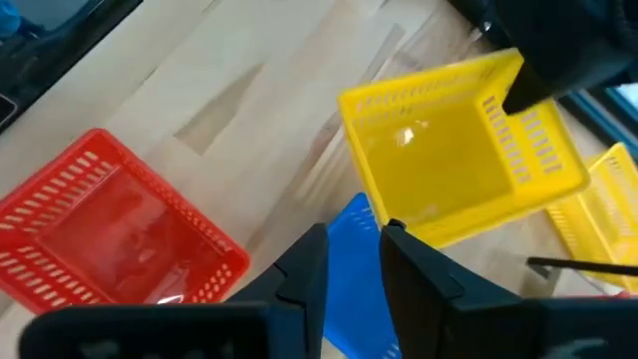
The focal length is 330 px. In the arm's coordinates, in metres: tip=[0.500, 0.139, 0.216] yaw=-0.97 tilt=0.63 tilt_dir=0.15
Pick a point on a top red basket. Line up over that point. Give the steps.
Top red basket: pixel (110, 242)
Going straight down, the gripper lands at: (268, 241)
Offset right in the image: about -0.132 m
Offset up in the image: about -0.003 m
Image right, in the arm's axes = (cos(yaw), sin(yaw)) = (cos(-0.97), sin(-0.97)) = (0.565, -0.825)
Image up, in the arm's axes = (-sin(yaw), cos(yaw)) = (0.825, 0.565)
Move = offset right * image right + offset up * image up = -0.132 * (0.565, -0.825) + (-0.003) * (0.825, 0.565) = (-0.077, 0.107) m
New position = tip + move = (0.500, 0.139) + (-0.077, 0.107) = (0.423, 0.246) m
Length of the move = sqrt((-0.077)^2 + 0.107^2) = 0.132 m
Lined up before moving (within 0.02 m)? 0.132 >= 0.02, so no
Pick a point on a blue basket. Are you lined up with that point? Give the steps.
Blue basket: pixel (357, 328)
Going straight down, the gripper lands at: (268, 241)
Offset right in the image: about 0.091 m
Offset up in the image: about -0.085 m
Image right, in the arm's axes = (cos(yaw), sin(yaw)) = (cos(-0.97), sin(-0.97)) = (0.565, -0.825)
Image up, in the arm's axes = (-sin(yaw), cos(yaw)) = (0.825, 0.565)
Move = offset right * image right + offset up * image up = 0.091 * (0.565, -0.825) + (-0.085) * (0.825, 0.565) = (-0.019, -0.123) m
New position = tip + move = (0.500, 0.139) + (-0.019, -0.123) = (0.481, 0.016) m
Length of the move = sqrt((-0.019)^2 + (-0.123)^2) = 0.124 m
Lined up (within 0.02 m)? 0.124 >= 0.02, so no
